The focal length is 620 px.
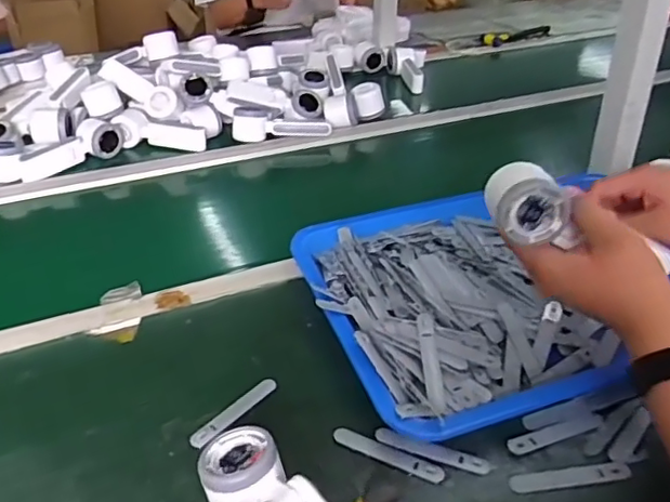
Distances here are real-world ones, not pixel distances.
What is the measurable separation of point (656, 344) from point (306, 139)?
0.695m

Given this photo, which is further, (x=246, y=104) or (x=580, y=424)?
(x=246, y=104)

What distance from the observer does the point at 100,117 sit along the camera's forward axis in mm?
1022

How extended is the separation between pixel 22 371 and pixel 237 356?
0.206m

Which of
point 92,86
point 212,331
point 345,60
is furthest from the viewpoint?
point 345,60

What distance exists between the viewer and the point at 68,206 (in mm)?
1037

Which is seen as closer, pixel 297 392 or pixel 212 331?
pixel 297 392

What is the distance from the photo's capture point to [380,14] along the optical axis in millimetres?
1381

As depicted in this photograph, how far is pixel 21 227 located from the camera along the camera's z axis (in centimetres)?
114.1

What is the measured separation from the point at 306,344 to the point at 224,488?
0.203 meters

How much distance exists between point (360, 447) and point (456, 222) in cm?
35.4

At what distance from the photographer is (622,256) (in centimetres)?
50.3

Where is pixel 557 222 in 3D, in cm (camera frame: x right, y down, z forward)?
(18.2, -2.4, 51.3)

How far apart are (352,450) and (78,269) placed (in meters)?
0.871

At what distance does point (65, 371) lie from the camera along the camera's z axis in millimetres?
592

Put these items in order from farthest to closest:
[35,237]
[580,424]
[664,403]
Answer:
[35,237] → [580,424] → [664,403]

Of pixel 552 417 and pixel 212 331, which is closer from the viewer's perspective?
pixel 552 417

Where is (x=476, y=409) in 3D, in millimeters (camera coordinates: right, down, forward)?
(119, 133, 541)

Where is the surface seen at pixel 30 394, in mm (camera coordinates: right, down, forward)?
(-280, 131, 568)

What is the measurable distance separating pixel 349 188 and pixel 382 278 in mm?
1269

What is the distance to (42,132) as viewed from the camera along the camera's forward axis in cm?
95.9

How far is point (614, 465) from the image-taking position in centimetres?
52.7

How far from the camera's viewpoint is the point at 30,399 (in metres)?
0.564
